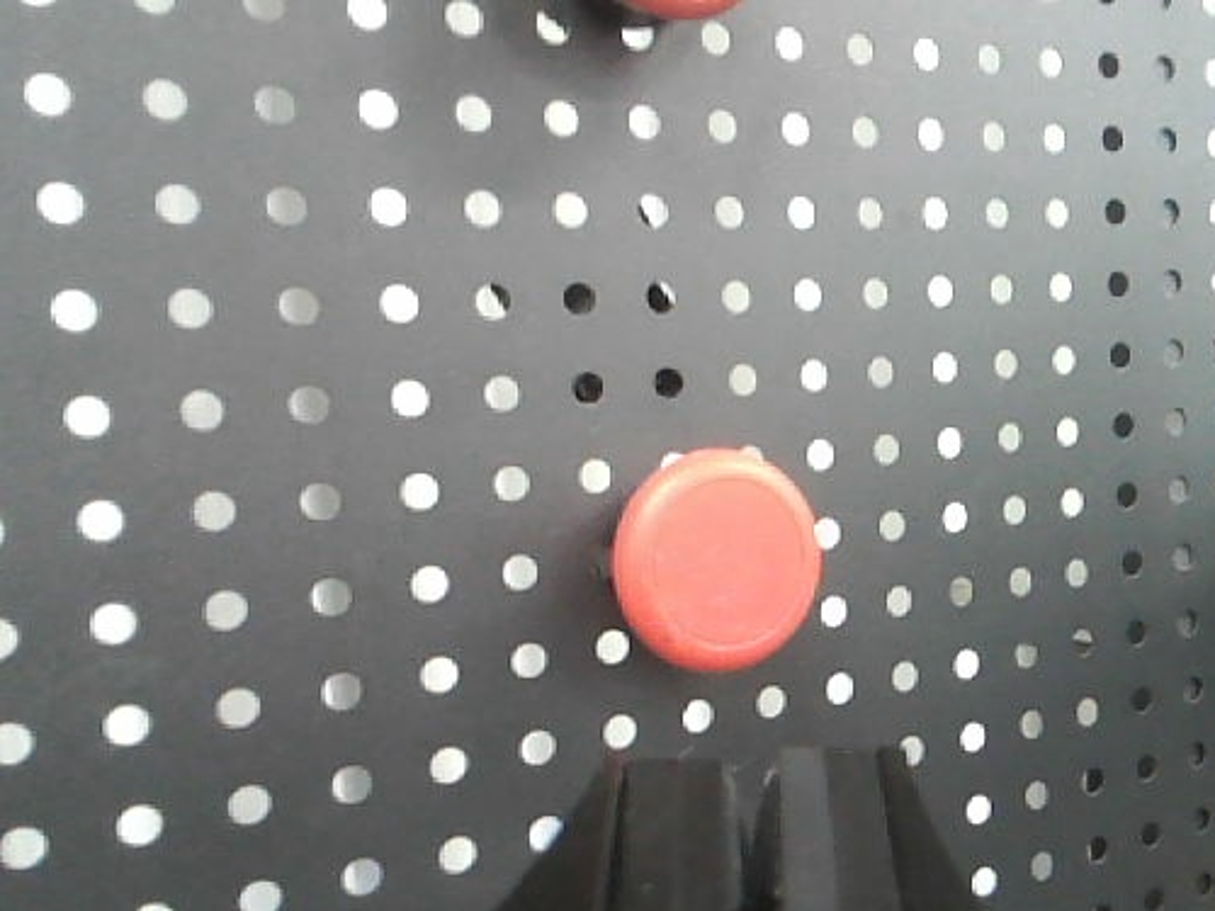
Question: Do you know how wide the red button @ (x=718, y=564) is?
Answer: Around 3.8 cm, I'd say.

